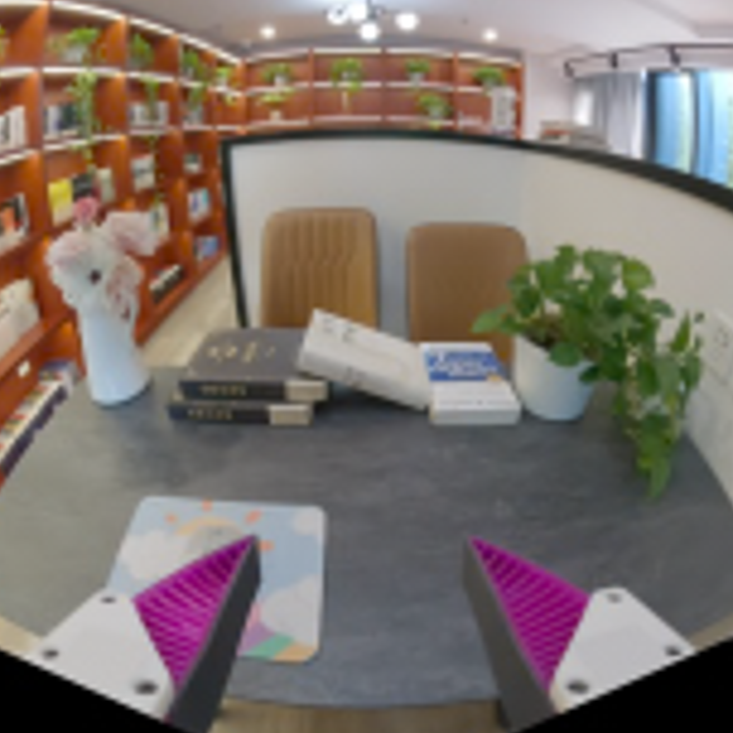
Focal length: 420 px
[INFO] range the spot at (383, 45) to the spot at (393, 277) (meters): 3.7
[INFO] far object the spot at (677, 272) vs the spot at (402, 494): spot at (677, 272)
[INFO] the spot at (393, 277) distance from viewpoint (meters): 1.6
[INFO] the spot at (161, 118) z distance from camera (meters): 2.5
[INFO] the spot at (286, 55) camera depth (meters): 3.7
[INFO] camera-nearest of the spot at (277, 325) and the spot at (383, 45): spot at (277, 325)
[INFO] dist the spot at (277, 325) to the spot at (161, 118) (meters): 2.3
[INFO] the spot at (677, 272) ↔ the spot at (286, 55) distance (meters): 4.7
